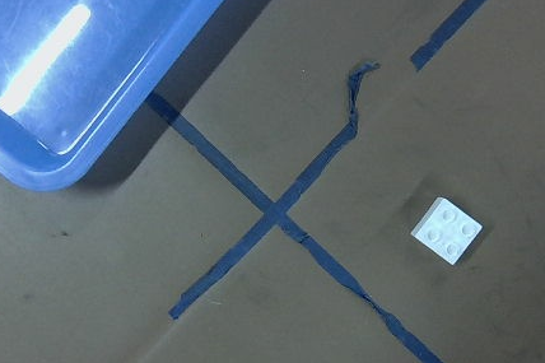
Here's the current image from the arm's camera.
The true width of the white block at x=447, y=229 is 3.4 cm.
